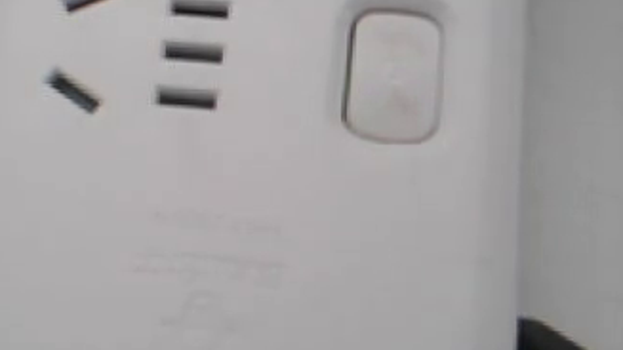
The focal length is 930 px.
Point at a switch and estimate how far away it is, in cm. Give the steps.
Position in the image: (391, 105)
Endpoints: (347, 77), (441, 77)
Size in pixels = 441 - 347 = 94 px
Actual size: about 1.1 cm
Distance = focal length * actual size / size in pixels = 930 * 1.1 / 94 = 10.9 cm
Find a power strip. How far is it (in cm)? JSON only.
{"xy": [221, 259], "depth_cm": 10.0}
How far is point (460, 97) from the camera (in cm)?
10.6
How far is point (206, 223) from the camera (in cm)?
10.1
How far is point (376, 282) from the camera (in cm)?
9.8
